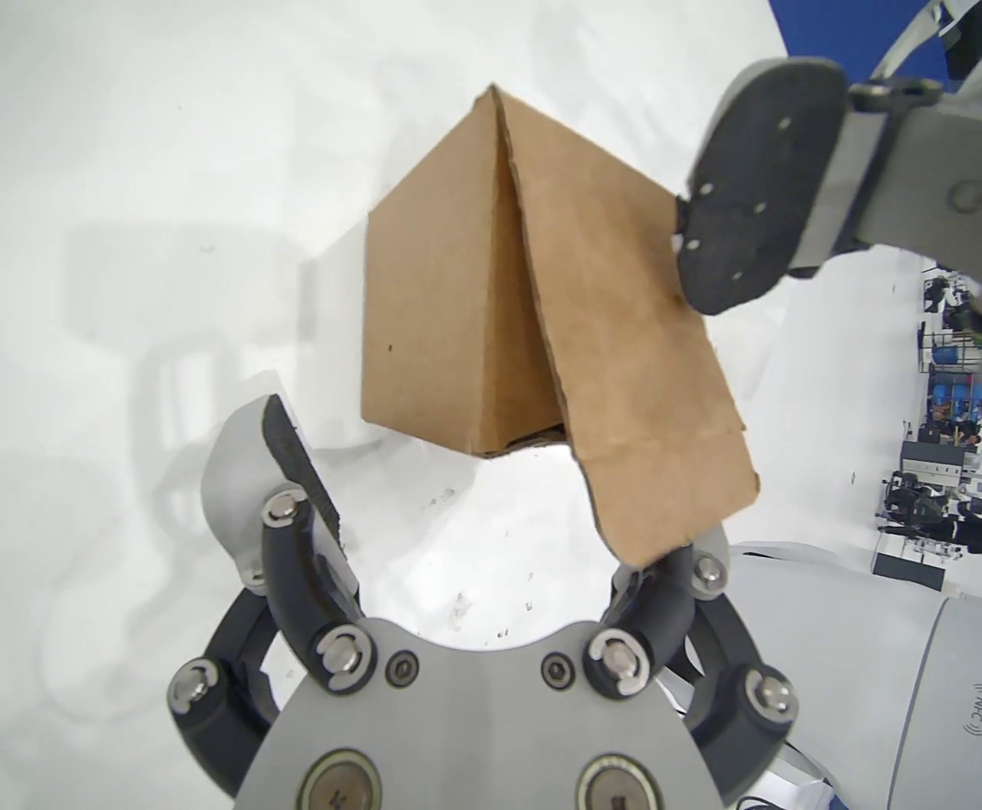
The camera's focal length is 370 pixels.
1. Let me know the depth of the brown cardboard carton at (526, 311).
75 millimeters.
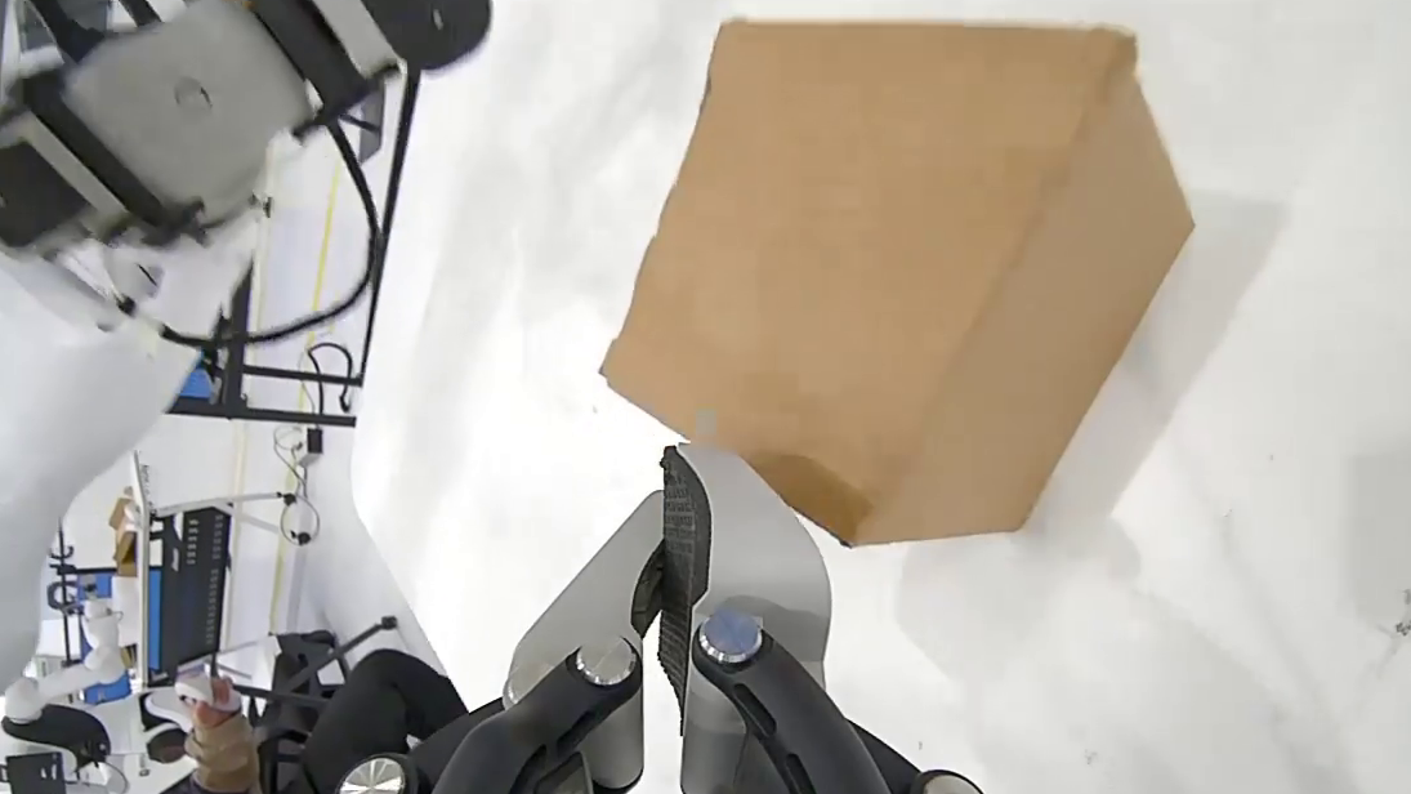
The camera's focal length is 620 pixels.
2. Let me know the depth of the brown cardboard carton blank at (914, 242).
99 millimeters.
